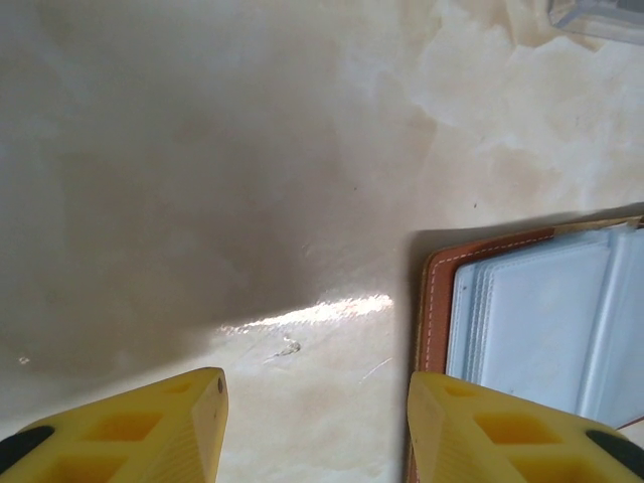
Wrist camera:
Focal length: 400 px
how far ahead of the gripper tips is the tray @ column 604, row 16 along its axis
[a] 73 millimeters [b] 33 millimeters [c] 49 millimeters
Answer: [a]
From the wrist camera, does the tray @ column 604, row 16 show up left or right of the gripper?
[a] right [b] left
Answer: [a]
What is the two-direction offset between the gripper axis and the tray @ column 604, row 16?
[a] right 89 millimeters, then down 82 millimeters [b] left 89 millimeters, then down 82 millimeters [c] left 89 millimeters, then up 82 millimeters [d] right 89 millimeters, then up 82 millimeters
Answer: [d]
